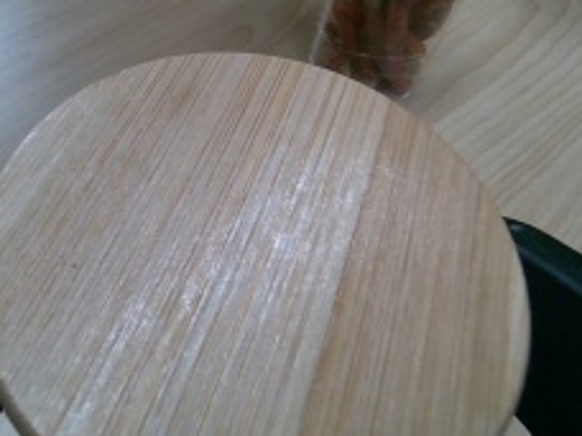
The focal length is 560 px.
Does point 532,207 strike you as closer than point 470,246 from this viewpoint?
No

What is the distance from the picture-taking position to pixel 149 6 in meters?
0.422

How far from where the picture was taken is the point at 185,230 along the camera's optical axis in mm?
69

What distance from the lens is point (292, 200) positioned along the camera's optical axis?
7.5cm

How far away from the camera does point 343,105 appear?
0.087 meters

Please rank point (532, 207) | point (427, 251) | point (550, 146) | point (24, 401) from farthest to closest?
1. point (550, 146)
2. point (532, 207)
3. point (427, 251)
4. point (24, 401)

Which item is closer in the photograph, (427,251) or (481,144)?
(427,251)

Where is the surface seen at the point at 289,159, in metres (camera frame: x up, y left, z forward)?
(0.008, 0.001, 0.079)

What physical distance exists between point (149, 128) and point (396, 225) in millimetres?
37

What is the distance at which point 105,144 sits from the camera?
0.244ft

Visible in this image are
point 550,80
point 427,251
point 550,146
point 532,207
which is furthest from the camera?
point 550,80

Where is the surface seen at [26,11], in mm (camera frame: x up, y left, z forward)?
(160, 202, 395)

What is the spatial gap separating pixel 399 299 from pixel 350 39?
0.323 meters

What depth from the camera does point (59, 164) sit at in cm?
7.1

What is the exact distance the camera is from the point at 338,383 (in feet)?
0.205

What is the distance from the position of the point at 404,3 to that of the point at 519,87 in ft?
0.468

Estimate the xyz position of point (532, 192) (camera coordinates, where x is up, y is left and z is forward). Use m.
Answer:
(0.016, -0.149, 0.382)

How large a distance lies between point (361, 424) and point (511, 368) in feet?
0.065

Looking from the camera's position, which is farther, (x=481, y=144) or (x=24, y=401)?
(x=481, y=144)

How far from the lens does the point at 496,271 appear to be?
76 mm

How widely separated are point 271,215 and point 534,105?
406 mm

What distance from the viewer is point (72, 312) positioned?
0.060 m
